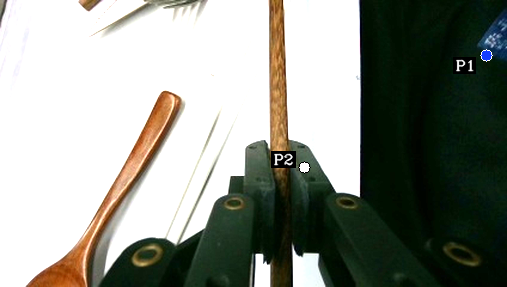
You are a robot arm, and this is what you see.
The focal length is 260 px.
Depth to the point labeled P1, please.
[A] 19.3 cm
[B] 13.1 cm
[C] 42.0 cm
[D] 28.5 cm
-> [A]
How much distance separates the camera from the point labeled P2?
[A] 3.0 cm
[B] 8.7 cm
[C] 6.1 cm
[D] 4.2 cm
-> [B]
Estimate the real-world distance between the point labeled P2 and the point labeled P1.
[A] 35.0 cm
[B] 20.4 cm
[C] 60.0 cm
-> [B]
